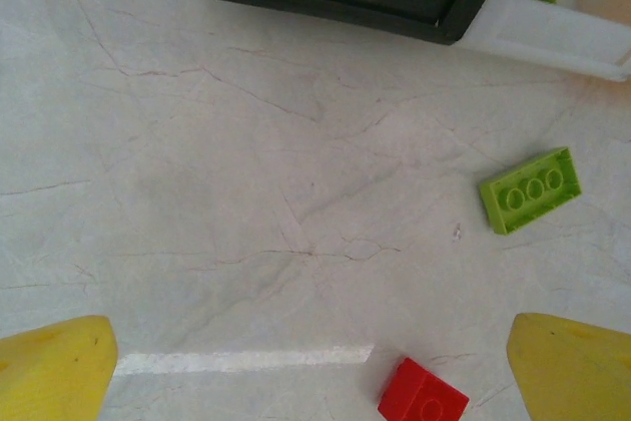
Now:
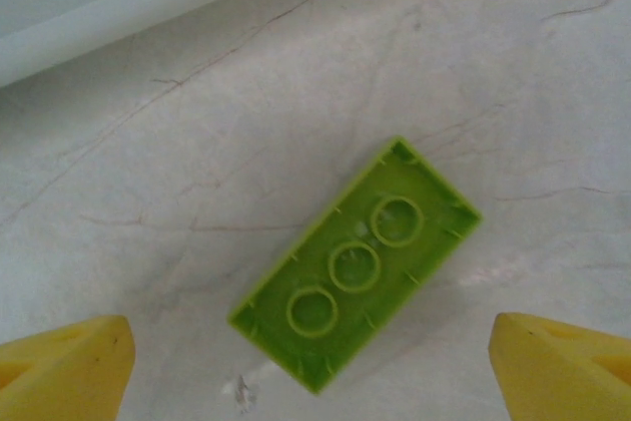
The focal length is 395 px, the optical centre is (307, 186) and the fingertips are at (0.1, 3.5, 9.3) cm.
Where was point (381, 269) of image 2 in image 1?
[543, 195]
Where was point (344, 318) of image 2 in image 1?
[523, 209]
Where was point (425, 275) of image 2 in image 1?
[556, 205]
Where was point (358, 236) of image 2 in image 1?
[539, 178]
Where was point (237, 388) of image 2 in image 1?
[455, 228]
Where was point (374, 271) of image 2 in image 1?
[540, 194]
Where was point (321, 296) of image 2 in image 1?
[520, 194]
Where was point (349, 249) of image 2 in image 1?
[535, 181]
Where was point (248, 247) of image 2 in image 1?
[487, 165]
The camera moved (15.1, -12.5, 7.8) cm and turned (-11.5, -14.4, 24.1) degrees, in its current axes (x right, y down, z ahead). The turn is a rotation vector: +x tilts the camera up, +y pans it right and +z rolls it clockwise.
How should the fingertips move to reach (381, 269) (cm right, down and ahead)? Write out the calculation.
Same point in image 1: (543, 195)
Lens distortion: small
Corrected for the turn = (543, 195) rotated by (11.5, 14.4, -24.1) degrees = (677, -39)
Shift in y = -39 − 269 = -308 px
Pixels from centre = -39 − 186 = -225 px
Depth = (focal length × move down − pixels from centre × move ahead) ÷ shift = (395 × (-12.5) − (-225) × 7.8) ÷ (-308) = (-4937.5 − (-1755)) ÷ (-308) = -3182.5 ÷ (-308) = 10.3 cm
Right of the camera = (x − centre x) × depth ÷ focal length = (381 − 307) × 10.3 ÷ 395 = 1.9 cm
Down from the camera = (y − centre y) × depth ÷ focal length = (269 − 186) × 10.3 ÷ 395 = 2.2 cm
Offset = (right, down, depth) − fingertips = (1.9, 2.2, 10.3) − (0.1, 3.5, 9.3) = (1.8, -1.3, 1.0) cm
Between the fingers? no
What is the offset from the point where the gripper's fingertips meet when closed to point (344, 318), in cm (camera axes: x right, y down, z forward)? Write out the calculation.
Same point in image 1: (523, 209)
Lens distortion: small
Corrected for the turn = (523, 209) rotated by (11.5, 14.4, -24.1) degrees = (654, -9)
Shift in y = -9 − 318 = -327 px
Pixels from centre = -9 − 186 = -195 px
Depth = (focal length × move down − pixels from centre × move ahead) ÷ shift = (395 × (-12.5) − (-195) × 7.8) ÷ (-327) = (-4937.5 − (-1521)) ÷ (-327) = -3416.5 ÷ (-327) = 10.4 cm
Right of the camera = (x − centre x) × depth ÷ focal length = (344 − 307) × 10.4 ÷ 395 = 1.0 cm
Down from the camera = (y − centre y) × depth ÷ focal length = (318 − 186) × 10.4 ÷ 395 = 3.5 cm
Offset = (right, down, depth) − fingertips = (1.0, 3.5, 10.4) − (0.1, 3.5, 9.3) = (0.9, 0.0, 1.1) cm
Between the fingers? maybe
